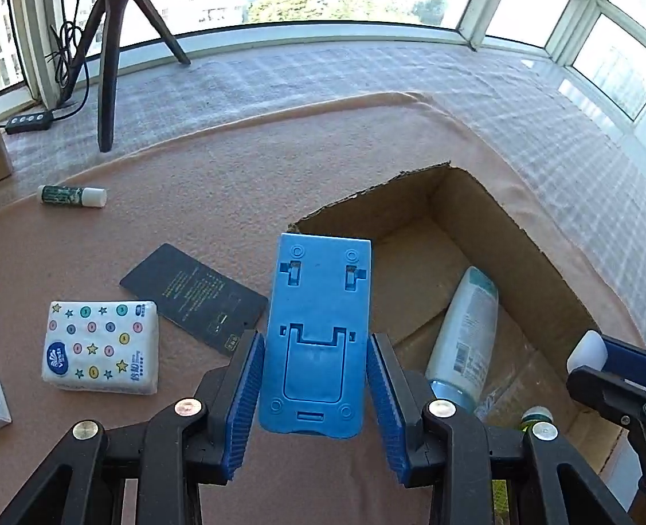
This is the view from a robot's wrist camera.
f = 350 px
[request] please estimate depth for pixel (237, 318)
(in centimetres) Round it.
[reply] 23
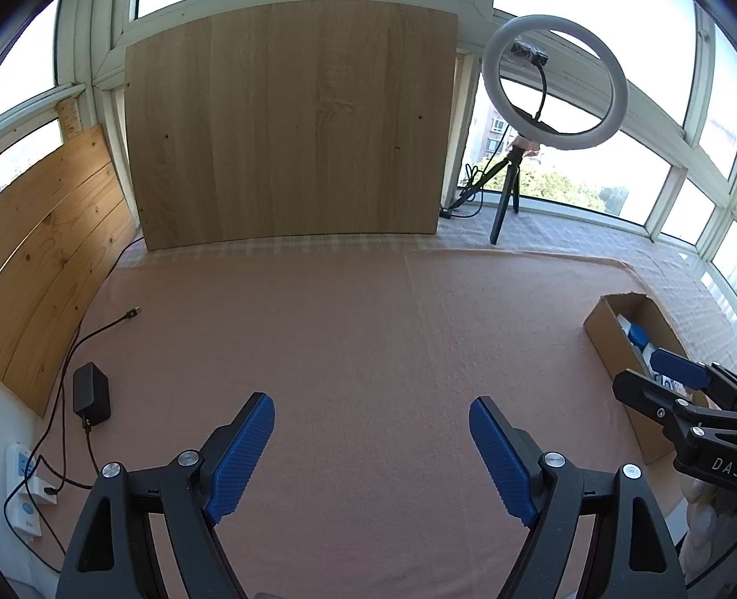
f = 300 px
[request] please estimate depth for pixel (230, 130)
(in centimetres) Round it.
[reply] 38
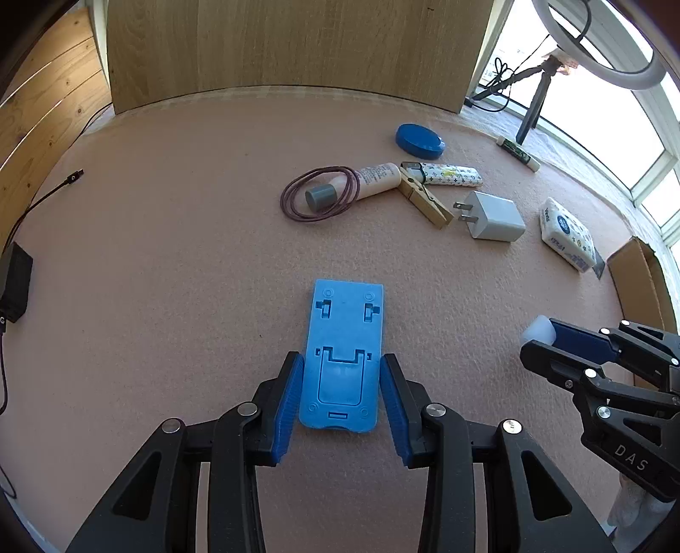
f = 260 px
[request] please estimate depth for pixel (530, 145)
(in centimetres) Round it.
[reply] 32
